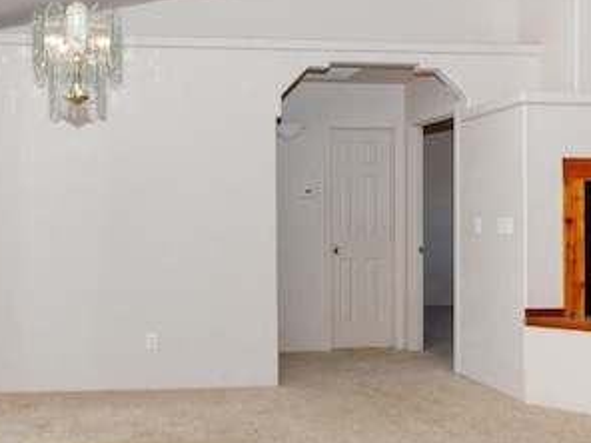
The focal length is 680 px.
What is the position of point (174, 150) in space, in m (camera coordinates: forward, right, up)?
(4.91, -0.89, 0.52)

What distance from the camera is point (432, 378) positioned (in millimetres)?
5515

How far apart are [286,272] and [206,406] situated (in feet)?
6.72

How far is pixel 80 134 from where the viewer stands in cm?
473

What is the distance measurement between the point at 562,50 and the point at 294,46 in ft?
6.18

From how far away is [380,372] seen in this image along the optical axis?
223 inches

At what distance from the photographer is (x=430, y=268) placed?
10.0 metres

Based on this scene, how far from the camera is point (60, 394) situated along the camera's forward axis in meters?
4.64

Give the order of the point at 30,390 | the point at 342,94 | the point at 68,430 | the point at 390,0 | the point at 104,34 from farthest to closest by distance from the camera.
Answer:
the point at 342,94 → the point at 390,0 → the point at 30,390 → the point at 68,430 → the point at 104,34

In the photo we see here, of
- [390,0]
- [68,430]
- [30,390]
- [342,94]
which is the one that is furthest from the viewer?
[342,94]

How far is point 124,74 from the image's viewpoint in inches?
189

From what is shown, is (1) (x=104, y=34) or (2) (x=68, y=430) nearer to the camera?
(1) (x=104, y=34)

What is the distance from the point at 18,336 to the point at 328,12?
3.38 m

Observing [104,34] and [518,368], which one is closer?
[104,34]

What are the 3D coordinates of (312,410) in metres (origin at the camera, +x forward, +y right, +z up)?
(4.51, 0.09, -1.22)

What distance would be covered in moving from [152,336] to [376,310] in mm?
2521

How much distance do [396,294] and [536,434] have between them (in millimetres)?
2563

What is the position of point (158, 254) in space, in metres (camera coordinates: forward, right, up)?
(4.89, -1.01, -0.24)

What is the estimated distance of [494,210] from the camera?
5.21 m

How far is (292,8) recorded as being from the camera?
5.35 metres

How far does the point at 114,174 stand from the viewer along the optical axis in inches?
189

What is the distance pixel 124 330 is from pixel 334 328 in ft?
7.66
